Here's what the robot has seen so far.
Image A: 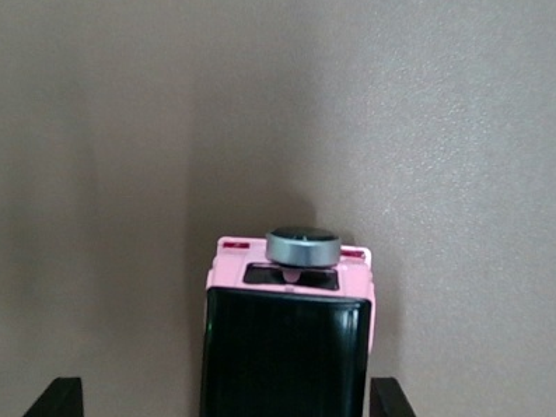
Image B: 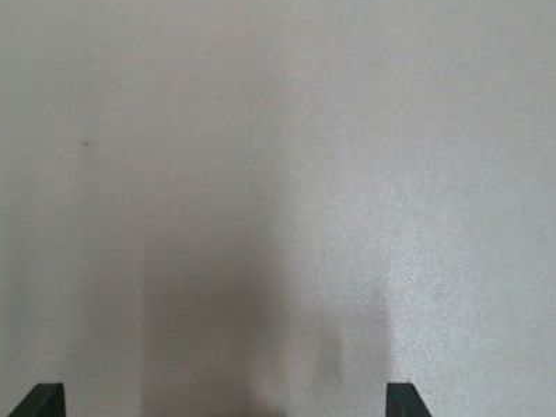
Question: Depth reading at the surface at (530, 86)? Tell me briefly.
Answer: 19.4 cm or so.

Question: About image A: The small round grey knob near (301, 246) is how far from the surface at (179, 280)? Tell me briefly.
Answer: Just about 5.4 cm.

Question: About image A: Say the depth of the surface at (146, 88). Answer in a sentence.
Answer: That's 17.9 cm.

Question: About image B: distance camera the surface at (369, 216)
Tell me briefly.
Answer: Somewhere near 19.2 cm.

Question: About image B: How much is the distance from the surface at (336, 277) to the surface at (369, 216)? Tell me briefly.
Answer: About 2.4 cm.

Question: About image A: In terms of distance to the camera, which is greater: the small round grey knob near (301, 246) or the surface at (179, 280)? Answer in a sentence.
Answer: I think the surface at (179, 280).

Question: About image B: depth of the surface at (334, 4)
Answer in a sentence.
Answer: It's 19.8 cm away.

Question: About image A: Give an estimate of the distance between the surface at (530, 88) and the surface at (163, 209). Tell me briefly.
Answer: Just about 12.5 cm.

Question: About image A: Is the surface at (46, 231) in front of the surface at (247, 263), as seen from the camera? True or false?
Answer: False.

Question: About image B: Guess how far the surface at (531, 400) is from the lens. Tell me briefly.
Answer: Depth: 18.6 cm.

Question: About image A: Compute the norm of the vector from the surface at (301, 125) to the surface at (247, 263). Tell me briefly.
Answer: Straight line: 5.1 cm.

